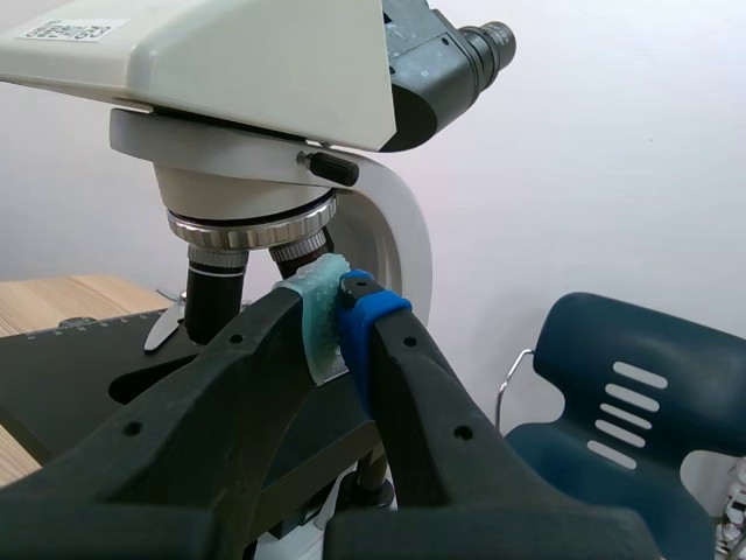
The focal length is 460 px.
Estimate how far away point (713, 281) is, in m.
1.021
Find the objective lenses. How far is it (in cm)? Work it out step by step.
Position in the image: (216, 293)
Edge pixels: (187, 293), (240, 299)
Size in the image = sqrt((240 - 187)**2 + (299 - 293)**2) = 53 px
Physical size ~ 2.1 cm
Distance = focal length * physical size / size in the image = 460 * 2.1 / 53 = 18.2 cm
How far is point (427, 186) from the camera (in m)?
1.105
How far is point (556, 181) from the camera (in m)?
1.046
